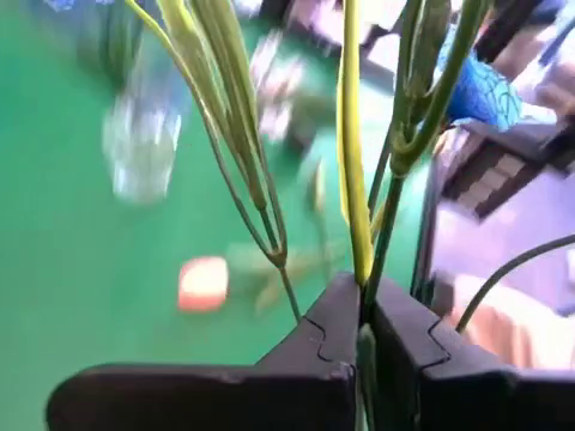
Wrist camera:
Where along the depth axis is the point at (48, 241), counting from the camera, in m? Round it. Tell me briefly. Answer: Depth: 0.41 metres.
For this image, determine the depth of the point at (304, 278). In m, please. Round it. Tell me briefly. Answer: Somewhere near 0.48 metres.
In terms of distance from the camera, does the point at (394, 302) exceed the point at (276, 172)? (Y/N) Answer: N
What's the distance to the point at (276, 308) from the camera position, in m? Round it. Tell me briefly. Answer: Roughly 0.44 metres.
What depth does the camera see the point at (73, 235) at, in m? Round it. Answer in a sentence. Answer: The camera is 0.42 metres from the point at (73, 235).
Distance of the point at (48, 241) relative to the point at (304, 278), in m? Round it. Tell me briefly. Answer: 0.28 metres
